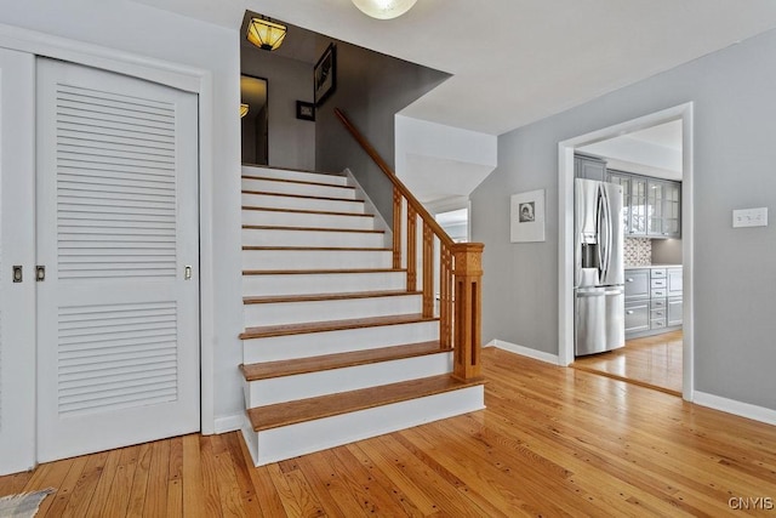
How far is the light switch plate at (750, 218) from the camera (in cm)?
251.7
